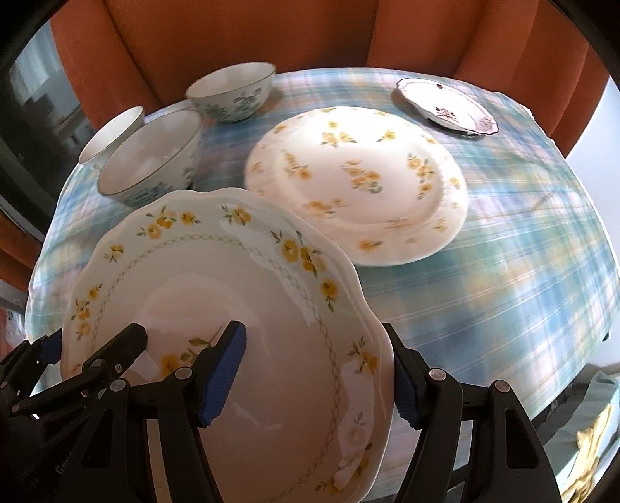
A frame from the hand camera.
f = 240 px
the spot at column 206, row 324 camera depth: 12.5 centimeters
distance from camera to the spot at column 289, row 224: 11.2 centimeters
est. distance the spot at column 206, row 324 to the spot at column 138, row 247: 6.8 centimeters
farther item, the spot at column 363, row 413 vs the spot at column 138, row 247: The spot at column 138, row 247
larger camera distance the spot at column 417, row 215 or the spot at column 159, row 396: The spot at column 417, row 215
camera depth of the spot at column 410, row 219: 18.7 centimeters
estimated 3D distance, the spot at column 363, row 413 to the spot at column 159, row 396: 7.7 centimeters
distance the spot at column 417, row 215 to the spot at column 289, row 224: 12.9 centimeters
